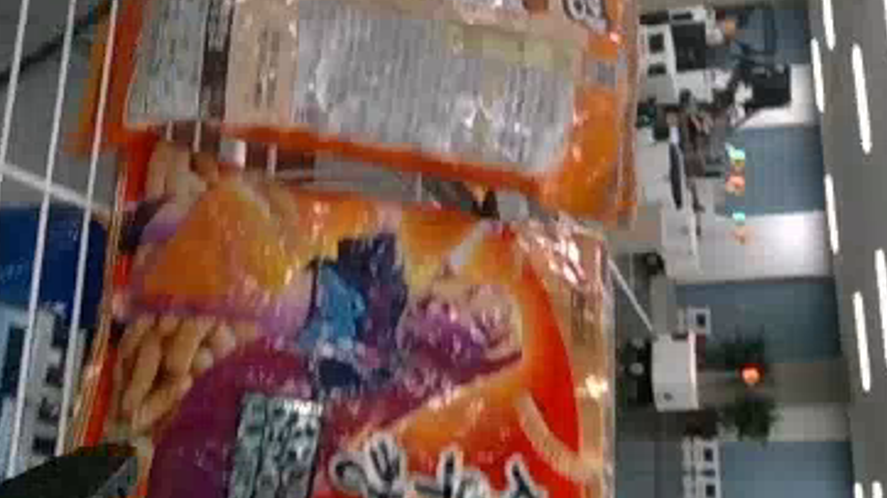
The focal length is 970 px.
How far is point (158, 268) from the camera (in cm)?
35.5
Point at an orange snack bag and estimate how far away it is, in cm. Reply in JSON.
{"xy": [361, 386], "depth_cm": 36.1}
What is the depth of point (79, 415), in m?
0.347
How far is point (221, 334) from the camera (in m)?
0.351
